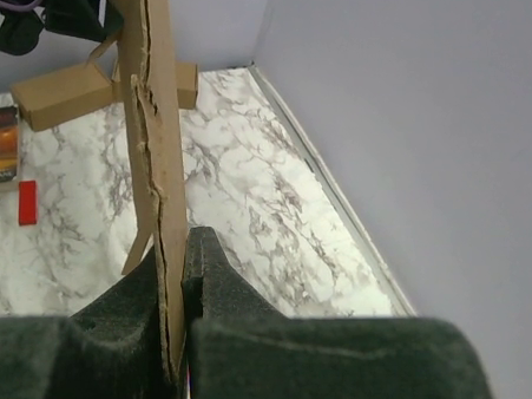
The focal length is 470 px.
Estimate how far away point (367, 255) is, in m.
0.854
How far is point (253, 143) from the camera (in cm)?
99.2
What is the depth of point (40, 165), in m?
0.868
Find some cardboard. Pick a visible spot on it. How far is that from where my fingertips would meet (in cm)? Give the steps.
Where the fingertips would meet: at (188, 230), depth ≈ 14.9 cm
Cardboard: at (51, 99), depth ≈ 91.4 cm
Ahead = object depth - fingertip depth = 91.4 - 14.9 = 76.5 cm
Right of the fingertips ≈ -30.6 cm
Down from the fingertips ≈ -16.3 cm
Distance = √(ahead² + right² + down²) = √(76.5² + (-30.6)² + (-16.3)²) = 84.0 cm
